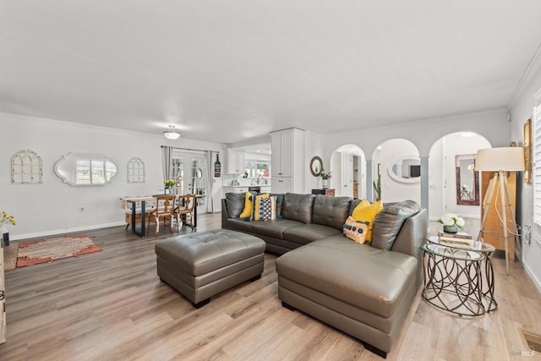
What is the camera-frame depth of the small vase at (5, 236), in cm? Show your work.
Edge pixels: (5, 227), (5, 246)
True size across the line of sight ≈ 29.0 cm
Apparent size = 246 − 227 = 19 px
Focal length ≈ 230 px
Distance = focal length × true size / apparent size = 230 × 29.0 / 19 = 351.1 cm
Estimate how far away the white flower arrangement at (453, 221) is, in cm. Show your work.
Edge pixels: (438, 220), (465, 224)
True size across the line of sight ≈ 28.6 cm
Apparent size = √((465 − 438)² + (224 − 220)²) = 27 px
Distance = focal length × true size / apparent size = 230 × 28.6 / 27 = 243.6 cm
